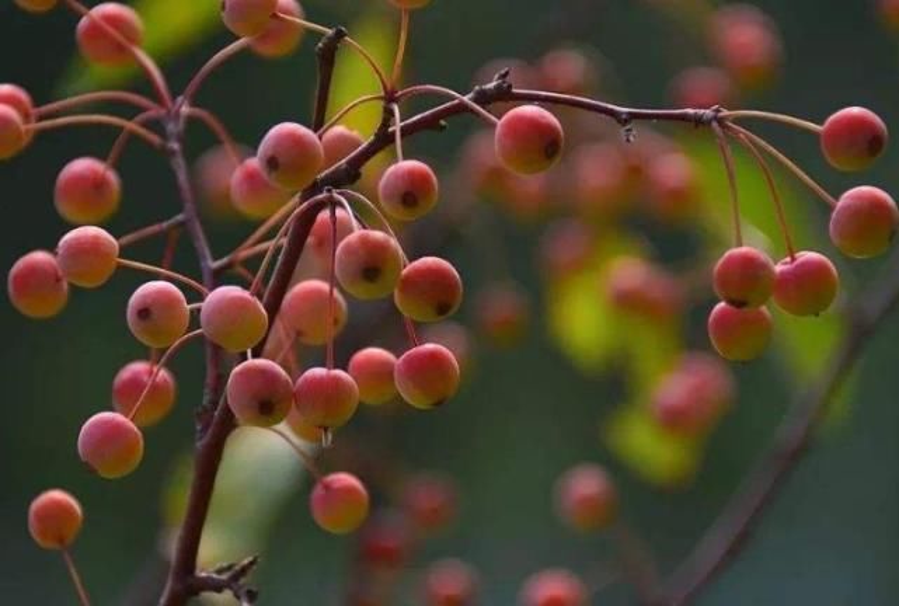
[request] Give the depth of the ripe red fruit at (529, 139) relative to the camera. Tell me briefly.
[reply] 33.3 centimetres.
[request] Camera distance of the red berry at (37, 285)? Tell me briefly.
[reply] It's 36.7 centimetres away.
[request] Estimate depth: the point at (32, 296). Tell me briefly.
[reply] It's roughly 36.7 centimetres from the lens.
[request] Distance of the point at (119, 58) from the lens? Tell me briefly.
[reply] Looks like 41.3 centimetres.
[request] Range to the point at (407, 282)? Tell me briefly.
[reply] Roughly 32.9 centimetres.
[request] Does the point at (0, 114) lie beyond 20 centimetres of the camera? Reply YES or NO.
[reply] YES
